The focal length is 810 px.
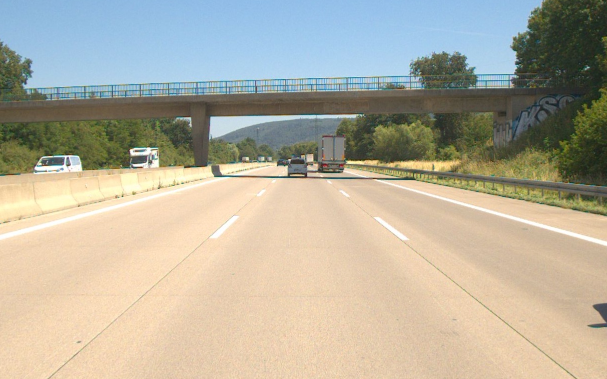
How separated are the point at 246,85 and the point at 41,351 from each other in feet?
194

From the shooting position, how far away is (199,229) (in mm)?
17232

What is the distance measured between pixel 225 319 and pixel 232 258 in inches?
181

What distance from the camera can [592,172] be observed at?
36.3m

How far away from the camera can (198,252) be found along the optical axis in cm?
1338

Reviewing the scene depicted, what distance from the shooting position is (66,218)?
20.2 metres

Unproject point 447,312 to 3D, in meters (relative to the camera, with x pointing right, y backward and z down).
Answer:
(1.45, -8.10, 1.18)

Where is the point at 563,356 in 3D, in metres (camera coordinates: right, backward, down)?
(2.03, -6.33, 1.24)

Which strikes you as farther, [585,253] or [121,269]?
[585,253]

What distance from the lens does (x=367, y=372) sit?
592 centimetres

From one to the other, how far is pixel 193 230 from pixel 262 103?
1950 inches

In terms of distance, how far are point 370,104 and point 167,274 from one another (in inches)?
2148

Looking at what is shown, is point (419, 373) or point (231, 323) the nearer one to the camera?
point (419, 373)

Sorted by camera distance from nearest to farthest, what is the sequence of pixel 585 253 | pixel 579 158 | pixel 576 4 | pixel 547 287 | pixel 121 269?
pixel 547 287
pixel 121 269
pixel 585 253
pixel 579 158
pixel 576 4

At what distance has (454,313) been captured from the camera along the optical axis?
807cm

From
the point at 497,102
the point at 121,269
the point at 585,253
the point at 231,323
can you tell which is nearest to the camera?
the point at 231,323

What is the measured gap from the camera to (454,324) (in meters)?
7.54

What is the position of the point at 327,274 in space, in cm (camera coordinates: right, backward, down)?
(32, -1071, 107)

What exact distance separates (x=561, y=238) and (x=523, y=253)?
2943mm

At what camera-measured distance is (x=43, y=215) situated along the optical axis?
21.3m

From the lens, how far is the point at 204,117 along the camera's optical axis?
6661 centimetres

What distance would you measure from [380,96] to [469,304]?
55070mm

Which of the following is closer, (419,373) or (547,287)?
(419,373)
